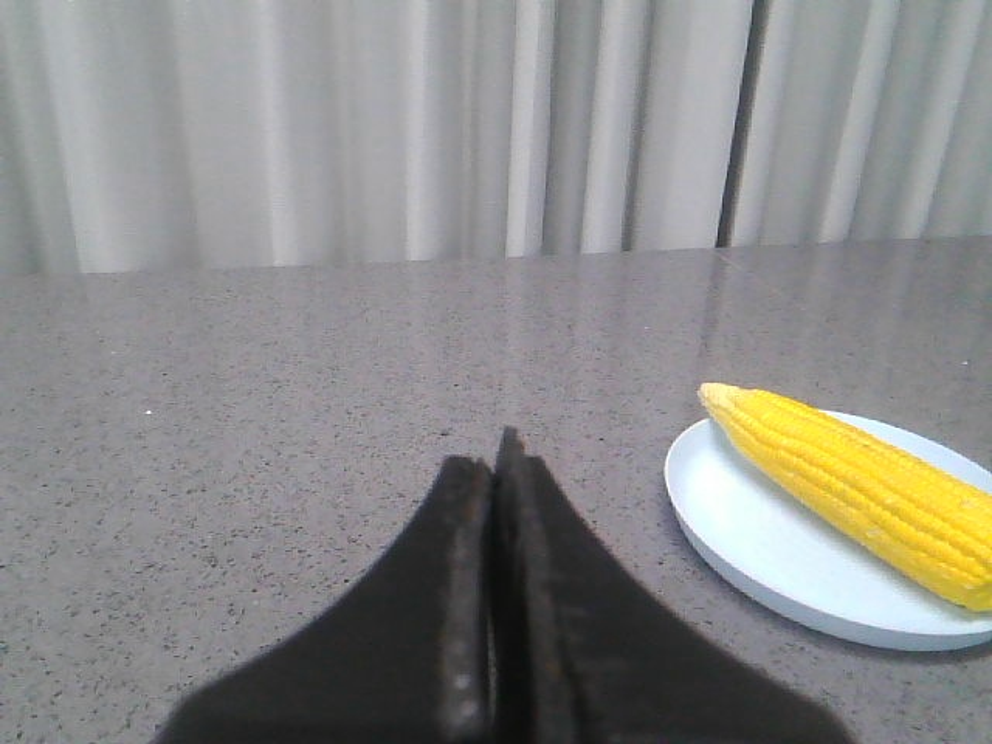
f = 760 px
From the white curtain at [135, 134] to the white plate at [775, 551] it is 62.3 cm.
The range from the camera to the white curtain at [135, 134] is 68.4 cm.
